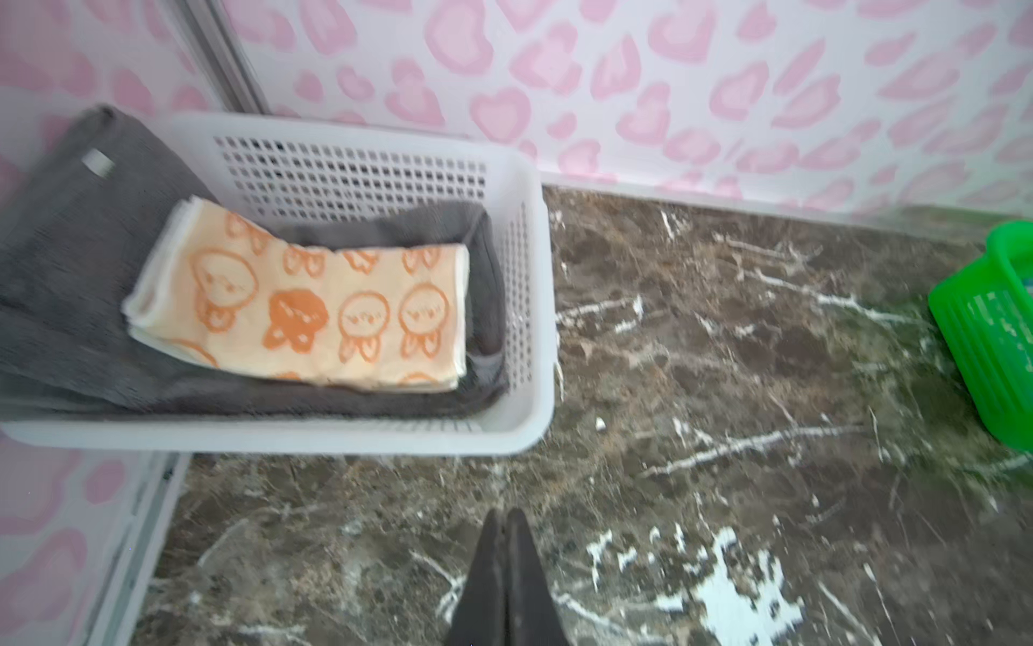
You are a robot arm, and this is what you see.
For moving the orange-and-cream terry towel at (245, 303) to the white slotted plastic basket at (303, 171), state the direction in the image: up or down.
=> up
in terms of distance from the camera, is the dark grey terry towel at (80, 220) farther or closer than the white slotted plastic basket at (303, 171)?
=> closer
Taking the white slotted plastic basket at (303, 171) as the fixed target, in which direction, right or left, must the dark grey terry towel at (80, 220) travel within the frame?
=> right
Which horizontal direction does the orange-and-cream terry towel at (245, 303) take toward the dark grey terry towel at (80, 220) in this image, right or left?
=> left
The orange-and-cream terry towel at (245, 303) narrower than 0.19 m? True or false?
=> True.
